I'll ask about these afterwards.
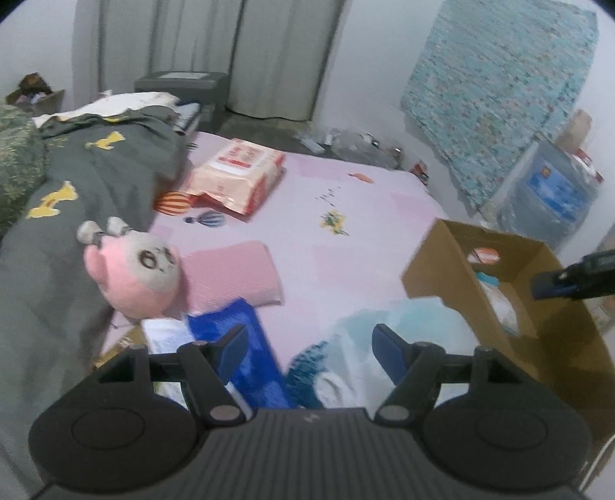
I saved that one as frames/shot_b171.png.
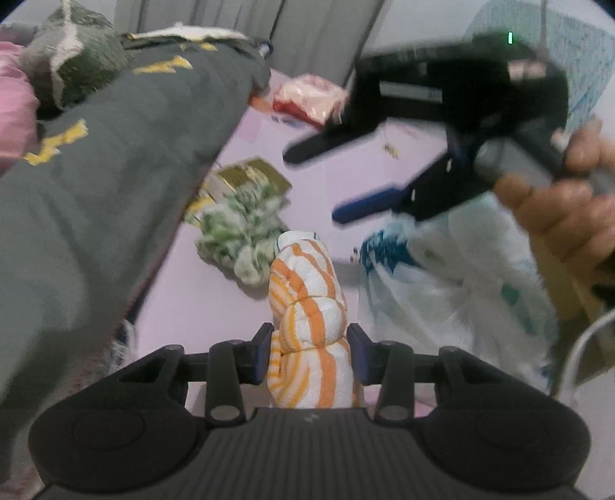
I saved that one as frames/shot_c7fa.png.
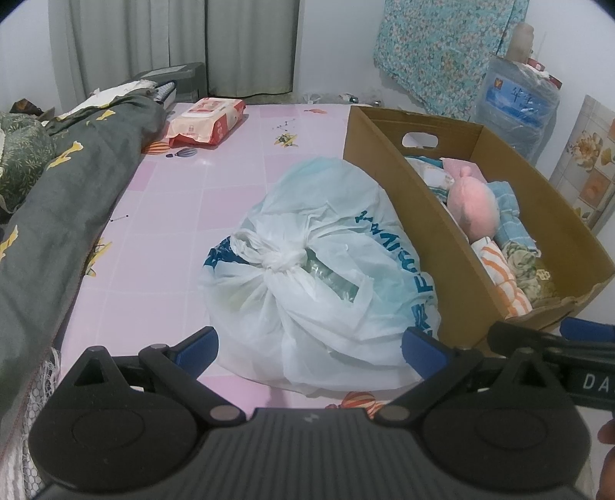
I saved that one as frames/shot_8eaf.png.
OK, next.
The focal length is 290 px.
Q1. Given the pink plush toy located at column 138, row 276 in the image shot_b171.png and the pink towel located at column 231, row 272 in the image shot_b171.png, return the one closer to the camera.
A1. the pink plush toy

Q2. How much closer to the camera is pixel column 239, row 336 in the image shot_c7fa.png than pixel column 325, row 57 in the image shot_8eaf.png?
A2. 1569 millimeters

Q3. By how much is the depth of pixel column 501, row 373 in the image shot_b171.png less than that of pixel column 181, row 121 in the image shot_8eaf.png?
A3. 411 millimeters

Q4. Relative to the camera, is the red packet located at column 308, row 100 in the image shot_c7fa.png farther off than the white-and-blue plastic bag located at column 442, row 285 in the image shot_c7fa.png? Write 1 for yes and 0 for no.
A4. 1

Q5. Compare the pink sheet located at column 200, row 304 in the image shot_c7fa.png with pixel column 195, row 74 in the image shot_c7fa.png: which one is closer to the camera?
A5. the pink sheet located at column 200, row 304 in the image shot_c7fa.png

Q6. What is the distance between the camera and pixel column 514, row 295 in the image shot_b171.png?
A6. 445 millimeters

